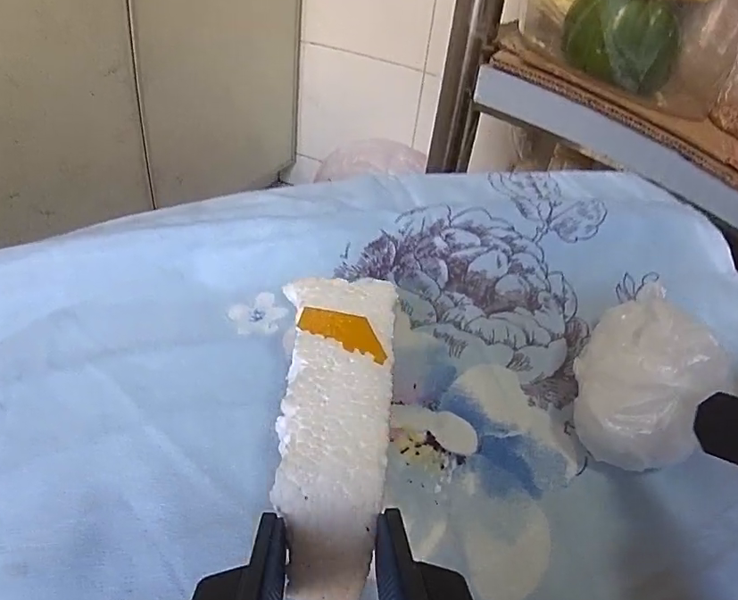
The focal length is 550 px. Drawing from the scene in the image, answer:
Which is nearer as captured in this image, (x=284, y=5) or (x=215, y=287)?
(x=215, y=287)

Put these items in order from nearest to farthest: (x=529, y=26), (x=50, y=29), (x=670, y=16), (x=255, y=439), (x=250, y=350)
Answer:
1. (x=255, y=439)
2. (x=250, y=350)
3. (x=670, y=16)
4. (x=529, y=26)
5. (x=50, y=29)

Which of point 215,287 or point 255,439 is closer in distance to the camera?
point 255,439

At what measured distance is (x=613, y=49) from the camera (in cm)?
37.0

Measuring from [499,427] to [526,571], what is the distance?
55mm

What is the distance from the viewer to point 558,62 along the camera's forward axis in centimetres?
39.9

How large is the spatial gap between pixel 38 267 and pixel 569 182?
277 millimetres

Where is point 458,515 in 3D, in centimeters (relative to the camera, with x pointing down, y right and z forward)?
(6.8, 2.9, 16.4)

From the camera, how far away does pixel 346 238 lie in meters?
0.24

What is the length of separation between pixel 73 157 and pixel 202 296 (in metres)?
0.56

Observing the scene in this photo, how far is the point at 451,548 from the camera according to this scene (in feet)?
0.51

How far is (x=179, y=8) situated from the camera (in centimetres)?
67.2

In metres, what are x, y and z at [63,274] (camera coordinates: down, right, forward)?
(-0.015, -0.128, 0.209)

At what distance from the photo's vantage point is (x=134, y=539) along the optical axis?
5.61 inches

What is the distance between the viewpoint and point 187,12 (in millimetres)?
687

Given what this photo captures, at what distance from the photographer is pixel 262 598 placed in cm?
8.3

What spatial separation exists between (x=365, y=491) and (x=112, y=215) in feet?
2.45

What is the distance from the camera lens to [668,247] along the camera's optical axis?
0.893 ft

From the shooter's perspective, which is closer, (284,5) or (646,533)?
(646,533)

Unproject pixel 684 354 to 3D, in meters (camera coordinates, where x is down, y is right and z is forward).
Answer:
(0.014, 0.107, 0.165)

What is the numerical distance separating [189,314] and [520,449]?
135 mm

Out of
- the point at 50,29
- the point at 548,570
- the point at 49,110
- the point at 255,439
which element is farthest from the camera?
the point at 49,110

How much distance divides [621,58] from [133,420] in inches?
16.31
